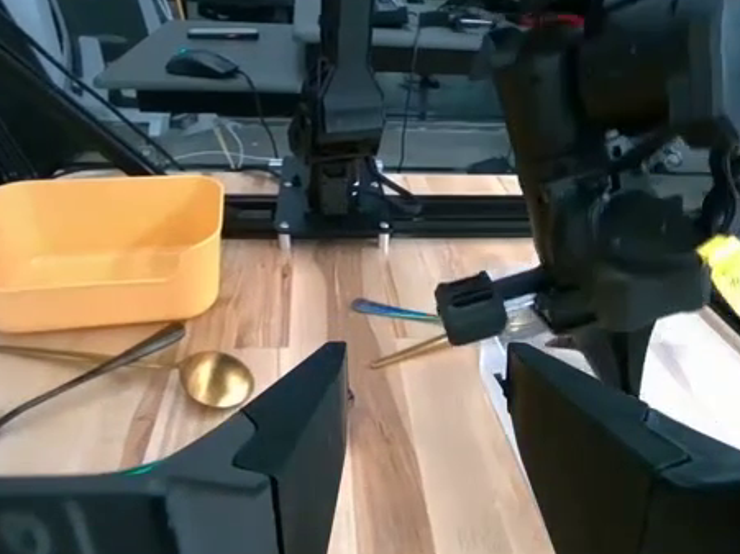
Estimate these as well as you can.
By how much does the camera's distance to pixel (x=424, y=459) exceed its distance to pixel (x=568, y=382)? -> Approximately 26.9 cm
